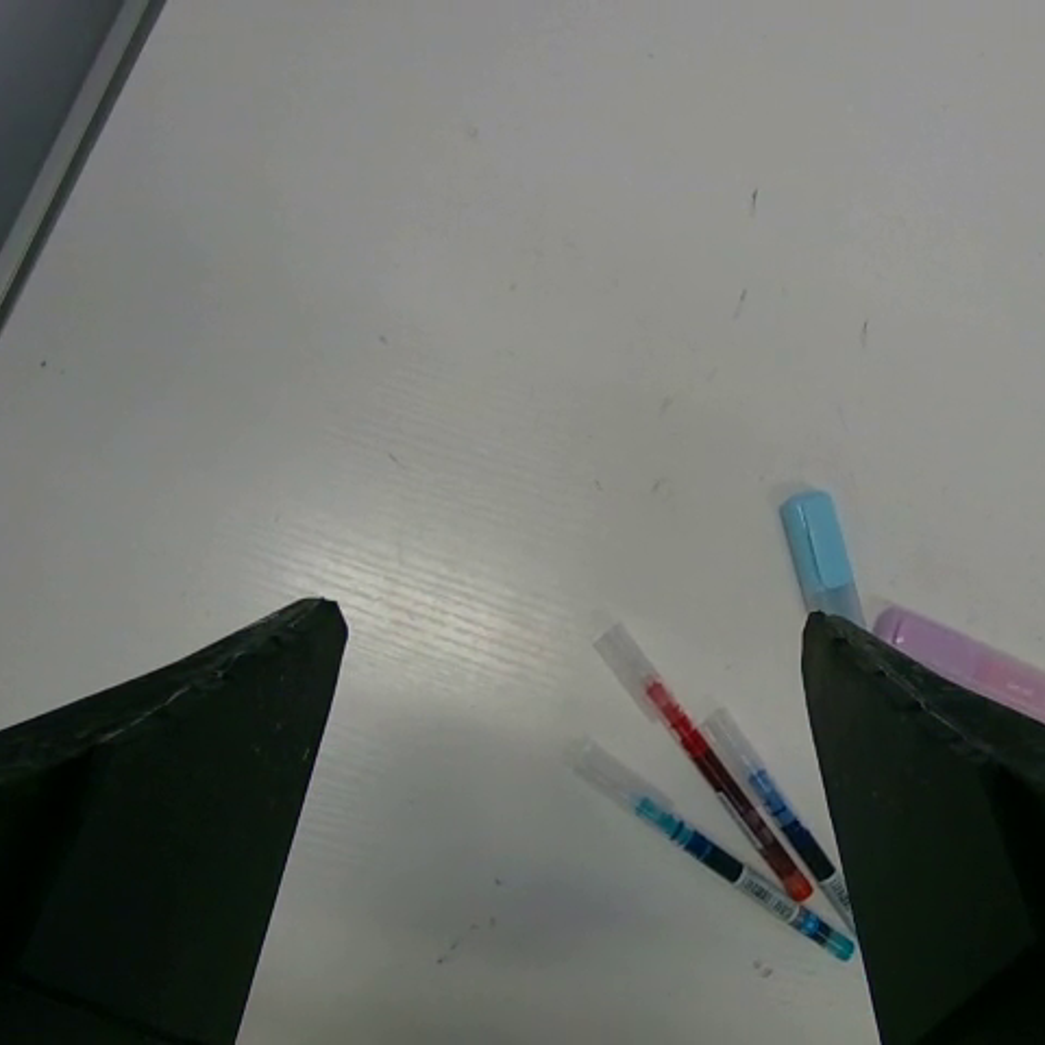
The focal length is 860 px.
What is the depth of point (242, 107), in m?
0.392
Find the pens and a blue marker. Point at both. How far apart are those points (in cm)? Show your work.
Pens: at (721, 787), depth ≈ 36.4 cm
Blue marker: at (819, 556), depth ≈ 38.3 cm
Gap in the image plane ≈ 10.8 cm
Depth gap = 38.3 - 36.4 = 1.9 cm
Straight-line distance = √(gap in the image plane² + depth gap²) = √(10.8² + 1.9²) = 11.0 cm
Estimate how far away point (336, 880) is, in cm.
33.7
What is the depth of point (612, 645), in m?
0.371
